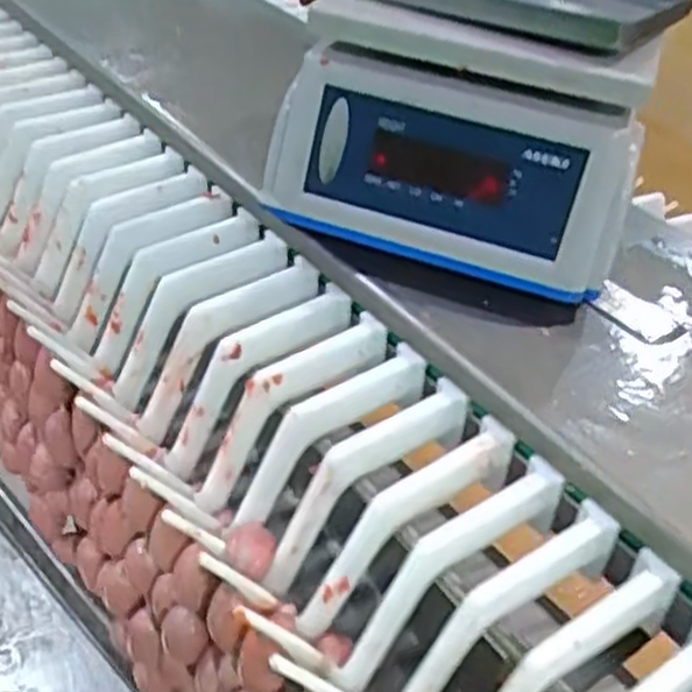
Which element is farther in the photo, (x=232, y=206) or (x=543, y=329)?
(x=232, y=206)

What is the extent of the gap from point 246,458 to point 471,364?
6.09 inches

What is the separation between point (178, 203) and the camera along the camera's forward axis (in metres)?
0.670

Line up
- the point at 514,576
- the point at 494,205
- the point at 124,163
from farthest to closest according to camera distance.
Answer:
the point at 124,163 → the point at 494,205 → the point at 514,576

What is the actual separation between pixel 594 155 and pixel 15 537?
2.180ft

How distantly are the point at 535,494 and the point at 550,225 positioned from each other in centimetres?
16.3

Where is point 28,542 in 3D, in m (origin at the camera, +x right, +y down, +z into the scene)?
(-0.312, 0.193, 0.867)

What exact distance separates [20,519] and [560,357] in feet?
1.944

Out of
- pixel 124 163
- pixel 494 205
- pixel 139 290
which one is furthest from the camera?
pixel 124 163

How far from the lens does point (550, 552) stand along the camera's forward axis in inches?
17.74

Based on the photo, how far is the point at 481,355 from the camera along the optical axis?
1.840ft

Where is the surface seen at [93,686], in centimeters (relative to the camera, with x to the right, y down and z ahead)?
(-22.8, 30.8, 80.0)

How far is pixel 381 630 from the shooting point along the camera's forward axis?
0.474 meters

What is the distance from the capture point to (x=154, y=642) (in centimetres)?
63.0

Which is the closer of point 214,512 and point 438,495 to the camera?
point 438,495

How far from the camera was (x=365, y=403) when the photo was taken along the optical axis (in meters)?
0.537

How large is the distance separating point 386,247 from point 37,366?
0.311 meters

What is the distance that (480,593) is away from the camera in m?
0.431

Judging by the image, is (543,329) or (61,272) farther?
(61,272)

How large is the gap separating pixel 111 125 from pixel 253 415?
1.089ft

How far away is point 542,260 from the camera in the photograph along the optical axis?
21.47 inches

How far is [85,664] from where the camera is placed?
815 mm

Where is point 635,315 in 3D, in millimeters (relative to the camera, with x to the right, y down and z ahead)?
(188, -20, 581)
